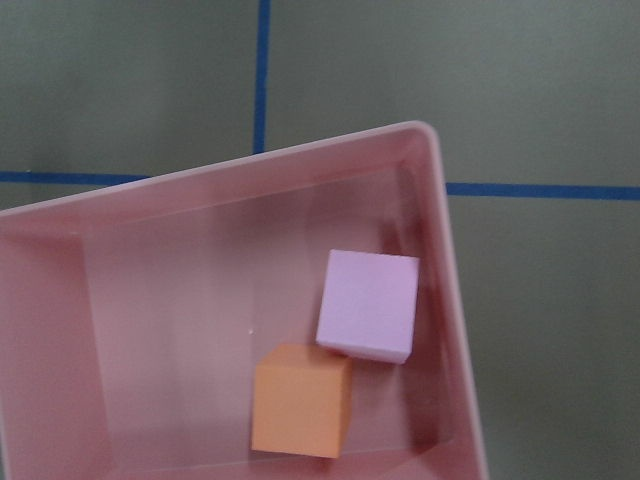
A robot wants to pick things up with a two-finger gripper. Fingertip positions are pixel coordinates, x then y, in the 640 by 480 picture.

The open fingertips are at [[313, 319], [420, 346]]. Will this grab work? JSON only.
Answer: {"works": true}

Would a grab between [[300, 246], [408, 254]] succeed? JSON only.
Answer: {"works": false, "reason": "finger_hits_object"}

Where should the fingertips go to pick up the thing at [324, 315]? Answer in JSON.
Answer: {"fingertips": [[378, 363], [381, 242]]}

